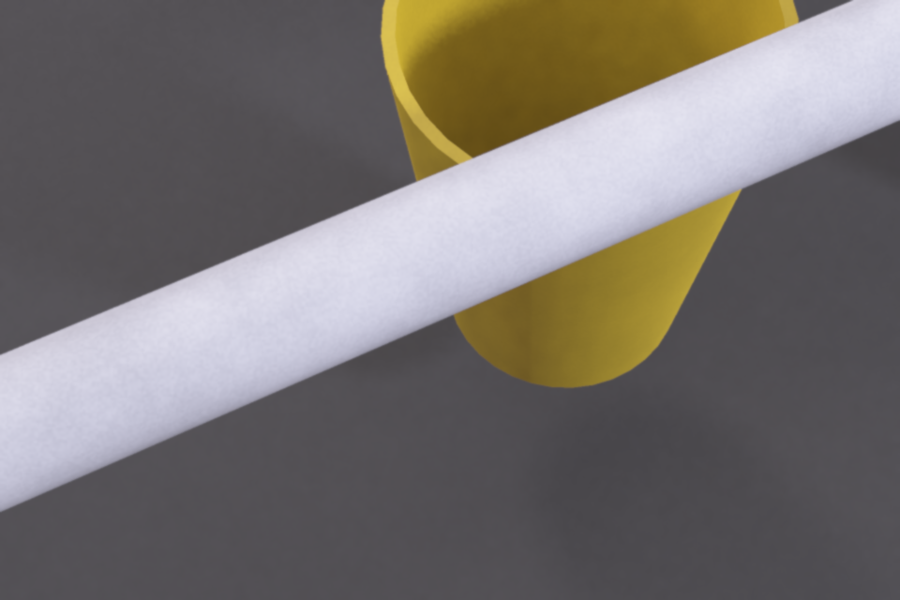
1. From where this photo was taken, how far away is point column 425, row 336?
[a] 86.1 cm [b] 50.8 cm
b
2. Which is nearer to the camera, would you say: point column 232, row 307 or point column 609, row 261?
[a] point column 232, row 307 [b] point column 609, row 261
a
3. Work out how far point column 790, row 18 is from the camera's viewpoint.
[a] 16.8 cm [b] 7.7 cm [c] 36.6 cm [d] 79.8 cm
c
